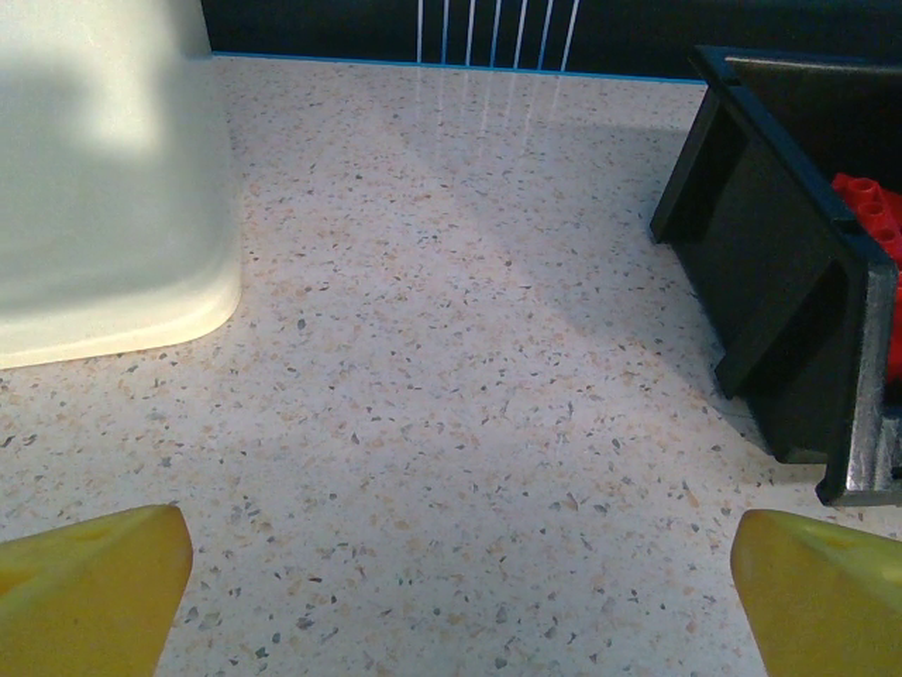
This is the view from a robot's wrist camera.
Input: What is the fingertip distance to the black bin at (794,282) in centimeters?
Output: 13.8
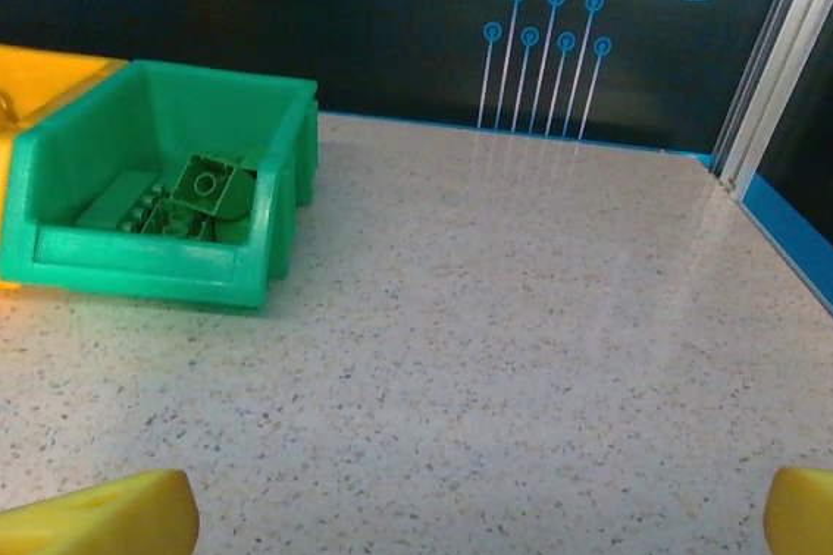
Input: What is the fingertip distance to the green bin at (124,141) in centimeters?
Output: 35.7
